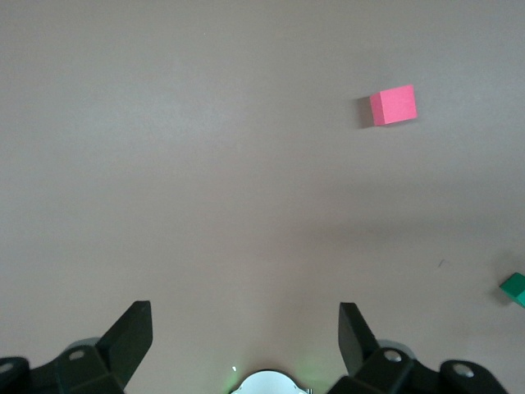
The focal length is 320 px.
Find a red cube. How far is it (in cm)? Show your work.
Position in the image: (392, 104)
Edge pixels: (373, 109), (414, 100)
Apparent size = sqrt((414 - 373)^2 + (109 - 100)^2) = 42 px
Real size: about 7.3 cm
Distance = focal length * real size / apparent size = 320 * 7.3 / 42 = 55.6 cm
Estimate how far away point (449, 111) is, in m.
0.627
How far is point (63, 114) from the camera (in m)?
0.647
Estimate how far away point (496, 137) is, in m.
0.634
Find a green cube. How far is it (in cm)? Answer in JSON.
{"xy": [513, 286], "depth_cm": 66.7}
